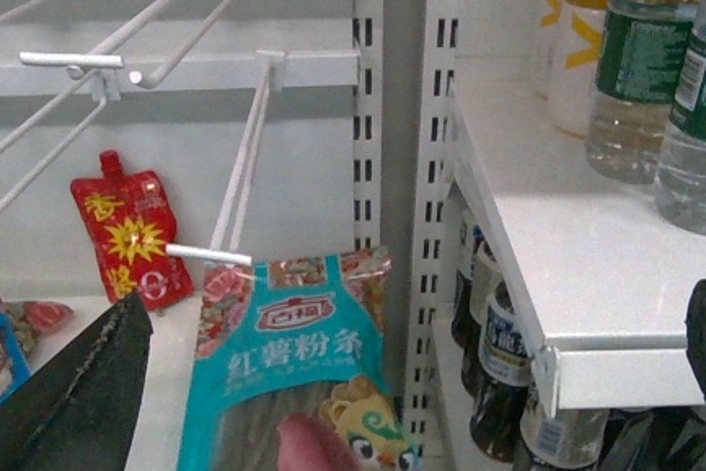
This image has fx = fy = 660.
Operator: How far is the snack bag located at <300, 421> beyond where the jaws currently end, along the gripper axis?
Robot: Approx. 26.5 centimetres.
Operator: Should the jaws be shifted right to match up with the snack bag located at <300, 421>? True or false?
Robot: False.
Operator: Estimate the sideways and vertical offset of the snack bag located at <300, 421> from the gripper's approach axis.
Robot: Left by 5.2 centimetres / down by 34.8 centimetres.
